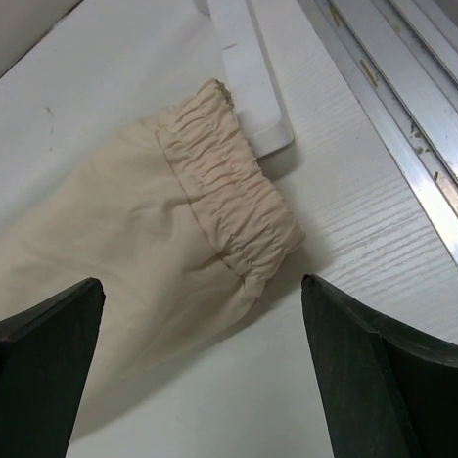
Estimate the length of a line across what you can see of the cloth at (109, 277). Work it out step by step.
Real span ≈ 12.2 cm
Edges: (46, 198), (172, 355)
Apparent span = √((172 - 46)² + (355 - 198)²) = 201 px
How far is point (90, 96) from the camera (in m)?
0.38
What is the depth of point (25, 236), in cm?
23.3
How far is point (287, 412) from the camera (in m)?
0.21
